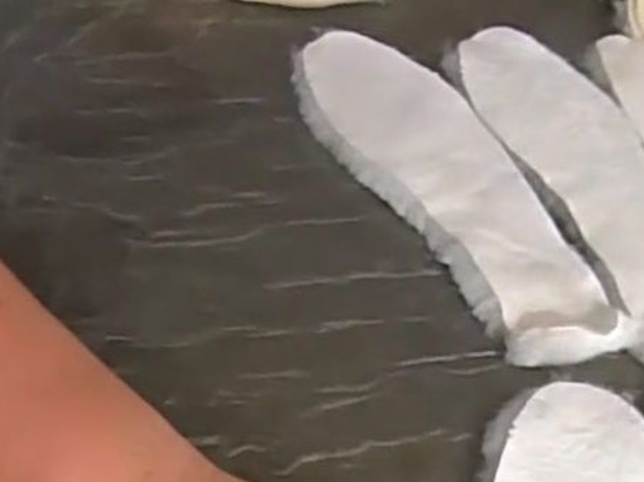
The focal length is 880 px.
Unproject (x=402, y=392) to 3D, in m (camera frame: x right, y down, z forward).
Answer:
(0.042, 0.079, 0.465)

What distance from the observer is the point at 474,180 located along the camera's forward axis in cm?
54.8

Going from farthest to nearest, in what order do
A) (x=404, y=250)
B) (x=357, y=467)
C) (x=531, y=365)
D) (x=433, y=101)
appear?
(x=433, y=101), (x=404, y=250), (x=531, y=365), (x=357, y=467)

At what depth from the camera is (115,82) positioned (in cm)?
58.3

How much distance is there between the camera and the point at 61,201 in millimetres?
518

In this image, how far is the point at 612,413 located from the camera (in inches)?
17.72

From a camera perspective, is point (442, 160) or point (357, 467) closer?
point (357, 467)

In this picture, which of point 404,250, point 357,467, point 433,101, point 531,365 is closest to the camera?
point 357,467

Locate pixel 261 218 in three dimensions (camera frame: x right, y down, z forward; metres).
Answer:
(-0.036, -0.014, 0.527)

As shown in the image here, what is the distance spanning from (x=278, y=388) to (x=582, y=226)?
8.36 inches

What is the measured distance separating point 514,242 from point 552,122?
0.364ft

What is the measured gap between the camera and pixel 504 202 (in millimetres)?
538

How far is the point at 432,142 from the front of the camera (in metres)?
0.57

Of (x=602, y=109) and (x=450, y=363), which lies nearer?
(x=450, y=363)

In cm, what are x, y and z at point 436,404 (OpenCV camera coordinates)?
(5.9, 8.5, 46.1)

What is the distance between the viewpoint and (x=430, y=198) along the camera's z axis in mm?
533

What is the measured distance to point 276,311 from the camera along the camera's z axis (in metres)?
0.48

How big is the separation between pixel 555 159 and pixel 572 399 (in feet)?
0.57

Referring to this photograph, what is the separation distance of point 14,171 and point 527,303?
31.1 cm

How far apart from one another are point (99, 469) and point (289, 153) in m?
0.32

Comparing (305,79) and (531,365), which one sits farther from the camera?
(305,79)

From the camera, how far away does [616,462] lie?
1.420 ft

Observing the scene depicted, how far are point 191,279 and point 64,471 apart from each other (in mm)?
226
